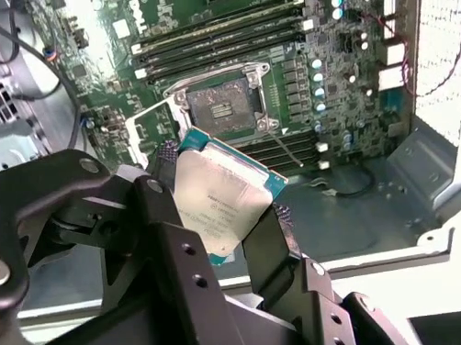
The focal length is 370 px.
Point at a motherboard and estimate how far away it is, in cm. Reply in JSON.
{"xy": [288, 80], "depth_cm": 33.5}
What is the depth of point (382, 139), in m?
0.365
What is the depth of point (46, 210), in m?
0.086
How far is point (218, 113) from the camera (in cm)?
35.9
